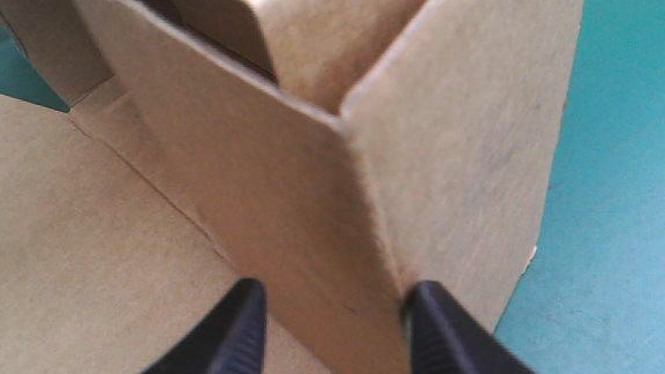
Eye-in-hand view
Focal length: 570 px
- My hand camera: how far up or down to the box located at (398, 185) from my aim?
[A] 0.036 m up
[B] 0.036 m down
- [A]
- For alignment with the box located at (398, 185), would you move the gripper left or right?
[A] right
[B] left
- [A]
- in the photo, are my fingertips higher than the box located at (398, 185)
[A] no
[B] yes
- [A]
